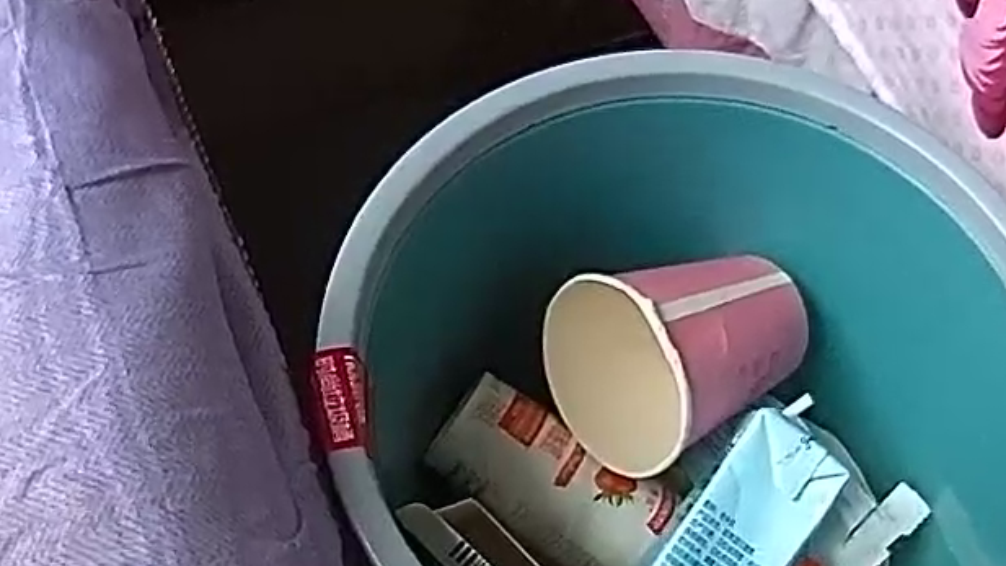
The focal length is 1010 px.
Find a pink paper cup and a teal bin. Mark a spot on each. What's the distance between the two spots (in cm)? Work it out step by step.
Pink paper cup: at (677, 348), depth ≈ 31.8 cm
Teal bin: at (956, 273), depth ≈ 30.2 cm
Gap across the image ≈ 10.2 cm
Depth gap = 31.8 − 30.2 = 1.6 cm
Distance = √(gap across the image² + depth gap²) = √(10.2² + 1.6²) = 10.3 cm
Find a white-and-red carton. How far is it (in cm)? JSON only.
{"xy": [550, 485], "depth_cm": 36.1}
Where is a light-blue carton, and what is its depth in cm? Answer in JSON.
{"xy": [721, 560], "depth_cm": 31.0}
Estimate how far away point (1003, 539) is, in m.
0.28
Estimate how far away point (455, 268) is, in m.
0.33
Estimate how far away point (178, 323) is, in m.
0.23
